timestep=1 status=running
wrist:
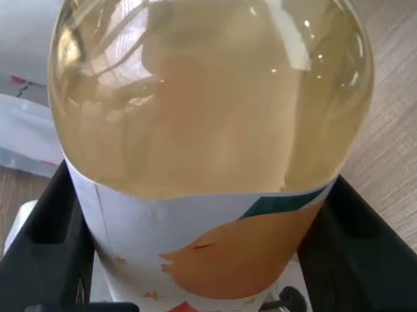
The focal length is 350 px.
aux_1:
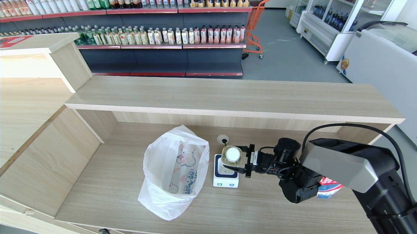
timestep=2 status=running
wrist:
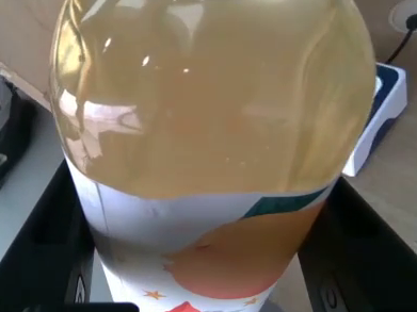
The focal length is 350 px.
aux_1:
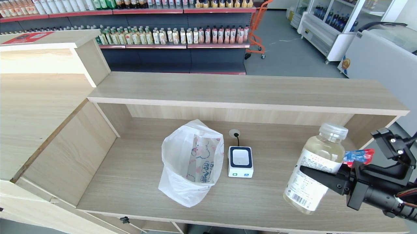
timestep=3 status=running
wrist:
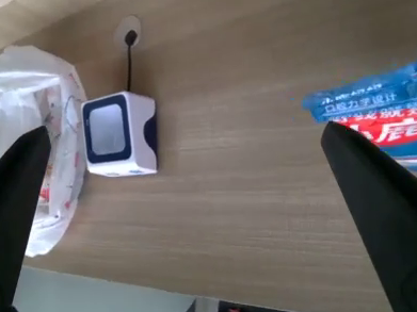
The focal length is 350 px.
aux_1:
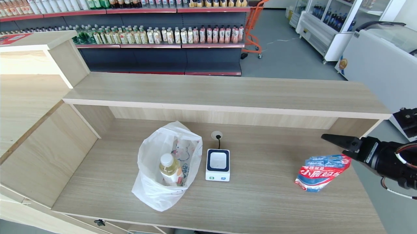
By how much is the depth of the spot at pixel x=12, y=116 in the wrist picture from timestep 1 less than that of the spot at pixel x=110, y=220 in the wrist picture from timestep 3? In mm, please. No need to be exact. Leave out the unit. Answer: 341
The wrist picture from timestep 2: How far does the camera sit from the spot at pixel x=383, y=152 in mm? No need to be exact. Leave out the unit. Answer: 422
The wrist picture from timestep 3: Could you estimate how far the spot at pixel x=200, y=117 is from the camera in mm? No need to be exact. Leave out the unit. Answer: 478
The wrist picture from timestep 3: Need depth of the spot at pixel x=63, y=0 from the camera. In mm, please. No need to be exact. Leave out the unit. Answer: 573
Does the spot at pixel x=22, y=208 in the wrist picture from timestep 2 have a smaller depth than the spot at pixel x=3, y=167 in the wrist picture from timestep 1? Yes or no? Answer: no
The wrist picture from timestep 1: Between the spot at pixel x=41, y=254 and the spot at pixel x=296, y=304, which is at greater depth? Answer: spot at pixel x=296, y=304
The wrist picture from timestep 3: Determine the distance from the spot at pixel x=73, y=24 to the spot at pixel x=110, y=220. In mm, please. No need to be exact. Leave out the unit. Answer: 373
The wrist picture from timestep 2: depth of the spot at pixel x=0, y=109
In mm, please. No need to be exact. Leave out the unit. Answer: 1713
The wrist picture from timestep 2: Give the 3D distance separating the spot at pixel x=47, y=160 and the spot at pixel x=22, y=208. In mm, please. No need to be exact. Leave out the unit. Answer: 272
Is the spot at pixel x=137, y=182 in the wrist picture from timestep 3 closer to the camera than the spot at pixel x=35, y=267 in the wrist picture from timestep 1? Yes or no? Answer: no
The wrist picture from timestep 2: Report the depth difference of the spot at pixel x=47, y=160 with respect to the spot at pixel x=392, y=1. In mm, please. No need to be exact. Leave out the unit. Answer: 1214
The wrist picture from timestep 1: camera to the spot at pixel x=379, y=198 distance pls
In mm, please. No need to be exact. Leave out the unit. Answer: 325
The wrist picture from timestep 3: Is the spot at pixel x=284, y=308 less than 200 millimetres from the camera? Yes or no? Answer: no
